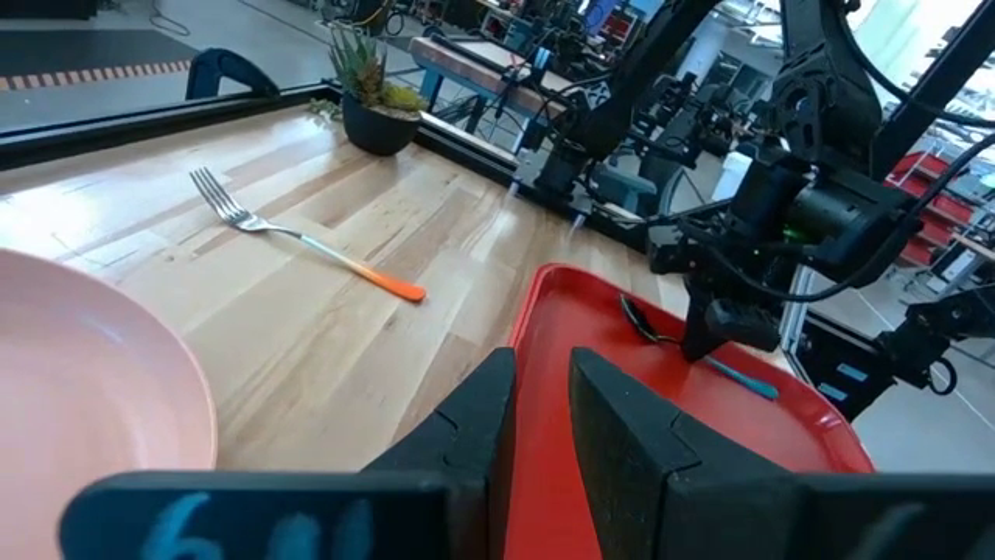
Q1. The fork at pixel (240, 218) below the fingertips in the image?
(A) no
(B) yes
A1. (A) no

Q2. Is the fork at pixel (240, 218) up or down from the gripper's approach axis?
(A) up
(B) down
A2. (B) down

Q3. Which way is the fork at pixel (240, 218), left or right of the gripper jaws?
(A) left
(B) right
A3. (A) left

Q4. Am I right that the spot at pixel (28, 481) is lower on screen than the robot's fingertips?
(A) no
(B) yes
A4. (B) yes

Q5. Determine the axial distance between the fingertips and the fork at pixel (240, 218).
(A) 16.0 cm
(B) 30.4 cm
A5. (B) 30.4 cm

